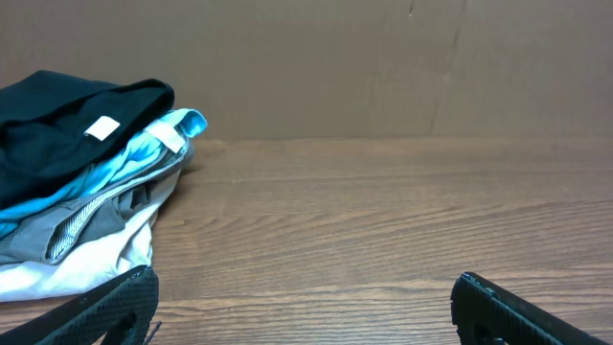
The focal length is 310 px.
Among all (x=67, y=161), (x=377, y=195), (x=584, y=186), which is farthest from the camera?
(x=584, y=186)

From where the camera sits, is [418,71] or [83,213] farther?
[418,71]

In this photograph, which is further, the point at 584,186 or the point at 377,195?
the point at 584,186

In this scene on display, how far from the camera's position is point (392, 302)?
29.6 cm

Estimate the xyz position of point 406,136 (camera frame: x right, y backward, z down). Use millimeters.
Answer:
(209, -658, -77)

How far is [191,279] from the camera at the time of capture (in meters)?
0.31

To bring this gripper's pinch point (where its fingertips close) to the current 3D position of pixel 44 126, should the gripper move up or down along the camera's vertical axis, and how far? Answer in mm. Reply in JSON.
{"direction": "up", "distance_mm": 83}

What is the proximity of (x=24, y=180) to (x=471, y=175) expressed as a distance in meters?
0.58

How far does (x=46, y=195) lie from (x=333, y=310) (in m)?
0.28

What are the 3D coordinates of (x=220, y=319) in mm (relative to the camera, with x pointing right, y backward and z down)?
(-76, -272, 129)

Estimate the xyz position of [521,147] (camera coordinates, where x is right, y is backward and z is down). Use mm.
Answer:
(443, -639, -54)

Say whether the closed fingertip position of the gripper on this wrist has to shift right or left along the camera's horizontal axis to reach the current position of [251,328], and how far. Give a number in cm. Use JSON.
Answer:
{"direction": "left", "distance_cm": 4.7}

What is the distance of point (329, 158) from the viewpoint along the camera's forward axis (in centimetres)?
55.8

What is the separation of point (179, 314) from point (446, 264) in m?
0.28

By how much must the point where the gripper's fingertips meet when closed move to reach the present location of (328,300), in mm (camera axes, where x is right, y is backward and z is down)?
(20, -200, 87)

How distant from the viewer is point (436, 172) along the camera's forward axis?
53.1cm

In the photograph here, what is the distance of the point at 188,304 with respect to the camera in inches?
11.20

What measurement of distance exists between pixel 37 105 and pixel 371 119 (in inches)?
20.38

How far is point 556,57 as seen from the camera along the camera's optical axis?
611 mm

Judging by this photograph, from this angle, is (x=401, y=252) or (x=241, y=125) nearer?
(x=401, y=252)

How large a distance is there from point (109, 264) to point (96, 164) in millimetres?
109

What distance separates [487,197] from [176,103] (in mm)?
538

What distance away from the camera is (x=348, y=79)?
576mm

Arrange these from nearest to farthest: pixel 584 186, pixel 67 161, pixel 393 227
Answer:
pixel 67 161
pixel 393 227
pixel 584 186

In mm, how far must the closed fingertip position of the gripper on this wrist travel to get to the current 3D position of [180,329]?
222

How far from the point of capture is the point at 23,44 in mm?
477

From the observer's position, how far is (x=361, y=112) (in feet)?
2.02
